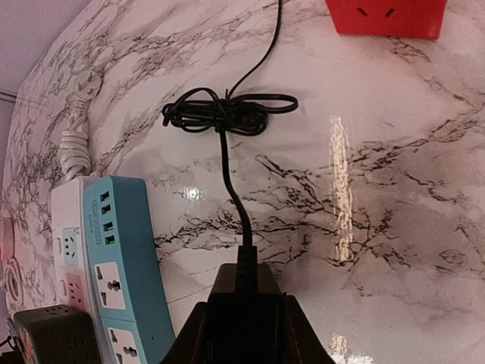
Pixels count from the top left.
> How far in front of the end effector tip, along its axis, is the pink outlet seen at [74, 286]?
About 6.9 cm.
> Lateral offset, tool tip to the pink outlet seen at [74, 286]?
Left by 14.5 cm.
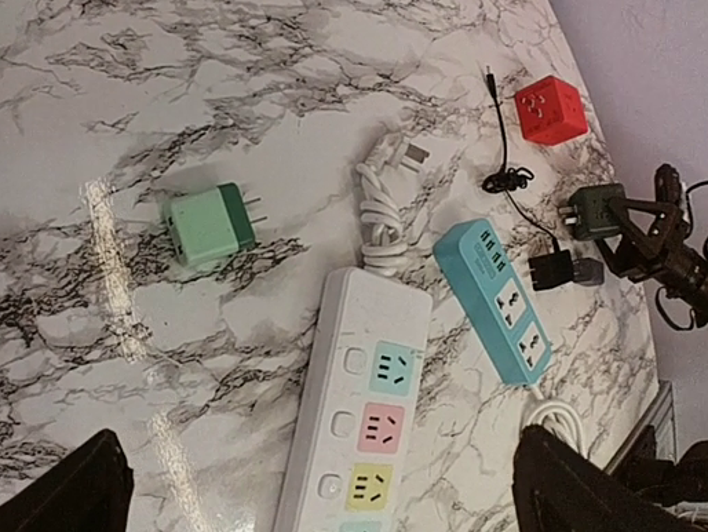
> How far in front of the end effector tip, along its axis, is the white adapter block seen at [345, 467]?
About 11.5 cm.
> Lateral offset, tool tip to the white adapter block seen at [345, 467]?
Right by 1.7 cm.
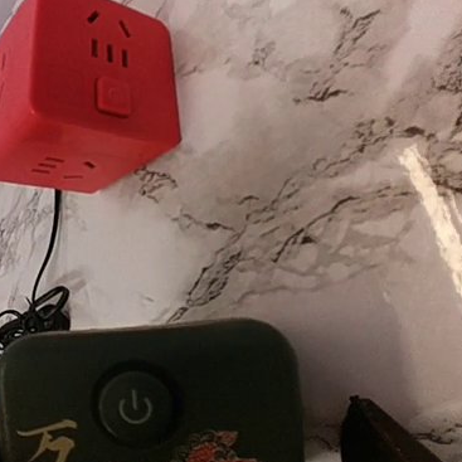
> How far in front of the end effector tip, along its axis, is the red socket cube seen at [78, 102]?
About 7.1 cm.
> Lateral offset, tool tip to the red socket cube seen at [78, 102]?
Left by 3.2 cm.
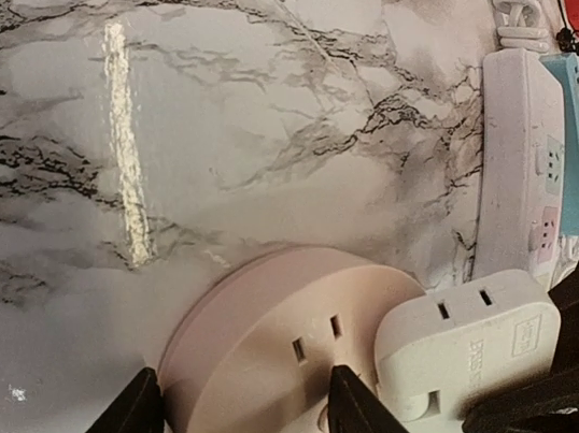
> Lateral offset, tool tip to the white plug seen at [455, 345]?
Right by 5.4 cm.
